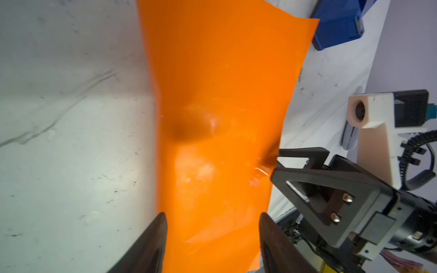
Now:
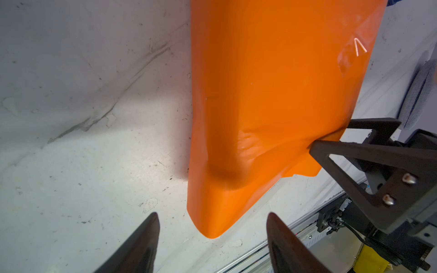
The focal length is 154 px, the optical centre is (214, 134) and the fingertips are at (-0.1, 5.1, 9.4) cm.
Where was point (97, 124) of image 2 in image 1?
[37, 138]
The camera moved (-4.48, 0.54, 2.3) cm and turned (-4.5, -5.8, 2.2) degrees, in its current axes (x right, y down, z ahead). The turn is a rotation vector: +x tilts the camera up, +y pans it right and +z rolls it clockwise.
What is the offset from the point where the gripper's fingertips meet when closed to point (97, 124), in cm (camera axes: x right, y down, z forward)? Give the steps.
Same point in image 1: (37, 138)
Lens distortion: small
Corrected for the turn = (37, 138) rotated by (4.5, 5.8, -2.2) degrees = (70, 132)
Parallax in x = 70 - 97 = -27 px
Pixels from centre = 70 - 214 = -144 px
Depth = (focal length * move right - pixels from centre * move ahead) / parallax = (154 * (-4.48) - (-144) * 2.3) / (-27) = (-689.92 - (-331.2)) / (-27) = -358.72 / (-27) = 13.3 cm
Right of the camera = (x - centre x) * depth / focal length = (97 - 214) * 13.3 / 154 = -10.1 cm
Down from the camera = (y - centre y) * depth / focal length = (124 - 134) * 13.3 / 154 = -0.9 cm
Offset = (right, down, depth) - fingertips = (-10.1, -0.9, 13.3) - (-0.1, 5.1, 9.4) = (-10.0, -6.0, 3.9) cm
Would closing now pinch that exact spot? no
